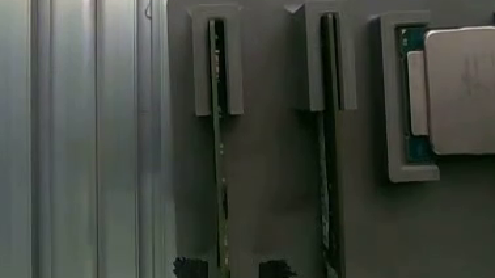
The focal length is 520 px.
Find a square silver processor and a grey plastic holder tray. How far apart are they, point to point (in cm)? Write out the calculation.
Square silver processor: pixel (481, 80), depth ≈ 17.3 cm
Grey plastic holder tray: pixel (493, 253), depth ≈ 18.5 cm
Gap in the image plane ≈ 6.4 cm
Depth gap = 18.5 − 17.3 = 1.2 cm
Total distance = √(gap in the image plane² + depth gap²) = √(6.4² + 1.2²) = 6.5 cm
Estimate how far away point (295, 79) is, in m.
0.182
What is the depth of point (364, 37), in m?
0.186
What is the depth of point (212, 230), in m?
0.184
